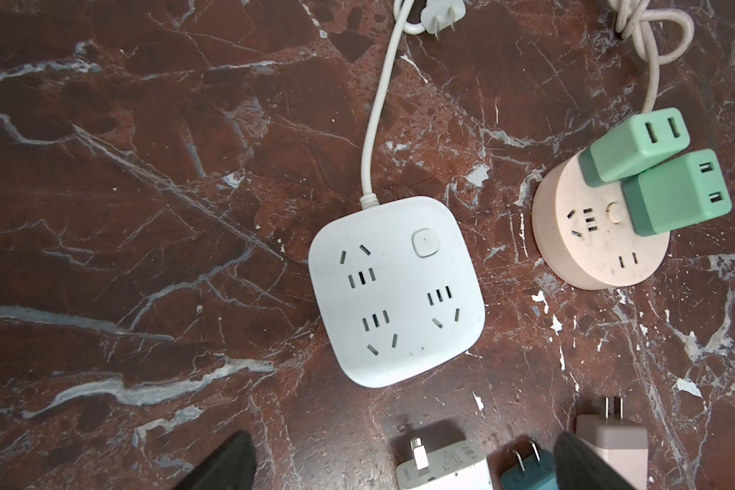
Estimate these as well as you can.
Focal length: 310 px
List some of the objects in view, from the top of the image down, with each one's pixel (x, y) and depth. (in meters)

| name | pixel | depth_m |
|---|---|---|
| green charger | [643, 141] | 0.184 |
| green charger | [688, 189] | 0.192 |
| white power adapter | [586, 234] | 0.221 |
| white square power strip | [398, 296] | 0.187 |

